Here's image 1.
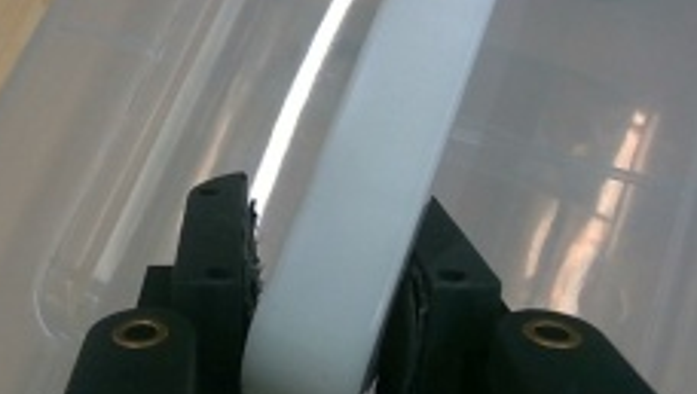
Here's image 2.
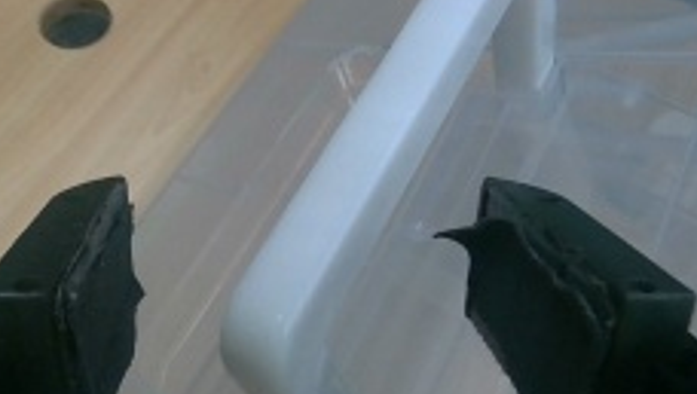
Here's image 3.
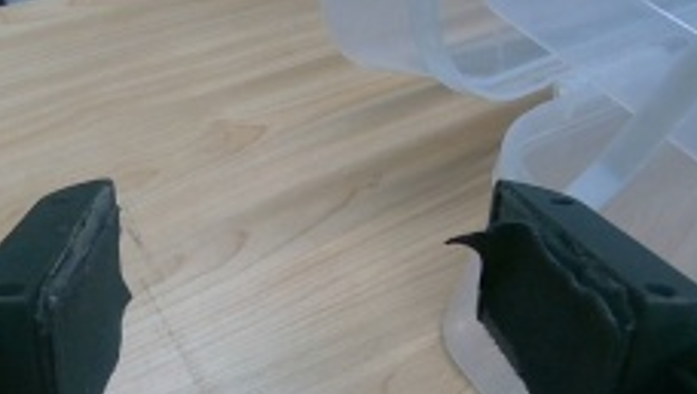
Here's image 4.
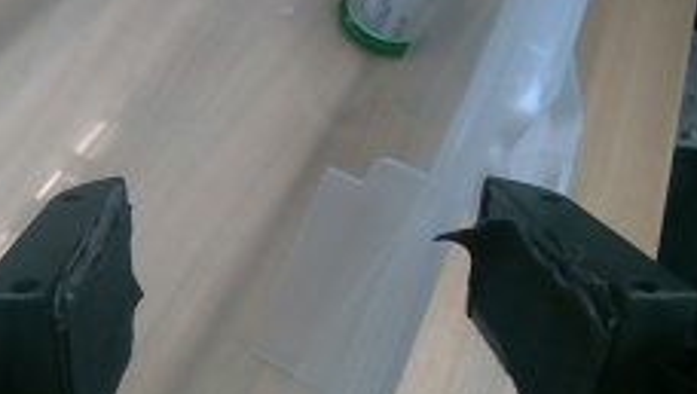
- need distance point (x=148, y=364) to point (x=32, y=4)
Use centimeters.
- 15.3 cm
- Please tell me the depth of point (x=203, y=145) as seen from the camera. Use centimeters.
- 23.3 cm
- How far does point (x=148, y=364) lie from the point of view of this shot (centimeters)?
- 18.4 cm
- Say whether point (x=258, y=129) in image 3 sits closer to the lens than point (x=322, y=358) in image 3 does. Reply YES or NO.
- NO
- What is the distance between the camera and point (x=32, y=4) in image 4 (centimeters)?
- 24.8 cm
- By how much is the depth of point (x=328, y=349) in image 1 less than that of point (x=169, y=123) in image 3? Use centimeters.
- 27.7 cm
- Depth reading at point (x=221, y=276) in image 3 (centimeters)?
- 29.9 cm
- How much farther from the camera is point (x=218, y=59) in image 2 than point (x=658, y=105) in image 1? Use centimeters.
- 9.5 cm
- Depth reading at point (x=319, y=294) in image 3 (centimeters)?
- 30.0 cm
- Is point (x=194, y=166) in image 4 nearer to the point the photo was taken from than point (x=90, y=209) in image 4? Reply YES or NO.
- NO
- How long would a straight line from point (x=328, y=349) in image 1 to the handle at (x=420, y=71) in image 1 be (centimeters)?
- 4.3 cm
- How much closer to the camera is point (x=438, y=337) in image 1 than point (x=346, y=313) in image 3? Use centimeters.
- 21.0 cm
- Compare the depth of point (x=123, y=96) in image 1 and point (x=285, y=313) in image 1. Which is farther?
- point (x=123, y=96) in image 1
